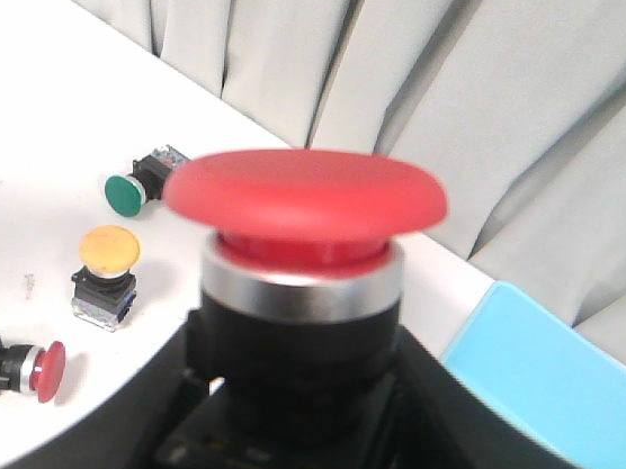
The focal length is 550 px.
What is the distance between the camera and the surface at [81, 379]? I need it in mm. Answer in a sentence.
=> In camera coordinates, the surface at [81, 379] has a depth of 375mm.
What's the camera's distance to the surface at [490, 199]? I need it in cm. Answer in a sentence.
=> The z-distance from the camera to the surface at [490, 199] is 51.3cm.
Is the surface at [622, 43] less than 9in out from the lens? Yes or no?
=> No
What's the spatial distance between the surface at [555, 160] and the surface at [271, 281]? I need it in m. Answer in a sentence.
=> Going straight from the surface at [555, 160] to the surface at [271, 281] covers 0.453m.
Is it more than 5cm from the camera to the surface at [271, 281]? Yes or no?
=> Yes
